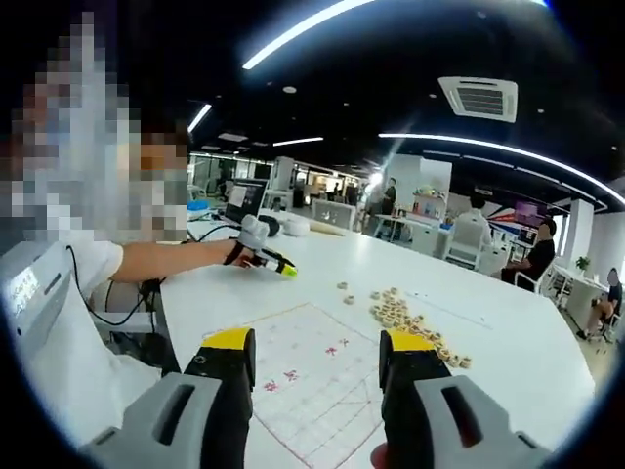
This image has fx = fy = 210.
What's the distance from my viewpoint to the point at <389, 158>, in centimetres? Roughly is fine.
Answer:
505 centimetres
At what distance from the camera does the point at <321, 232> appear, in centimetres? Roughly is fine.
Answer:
124 centimetres
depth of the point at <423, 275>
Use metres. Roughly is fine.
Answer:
0.73 metres
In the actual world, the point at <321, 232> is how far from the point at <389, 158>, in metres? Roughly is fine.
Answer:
4.74 metres
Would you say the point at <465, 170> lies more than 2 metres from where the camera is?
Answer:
Yep
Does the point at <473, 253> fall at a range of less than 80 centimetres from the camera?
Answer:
Nope
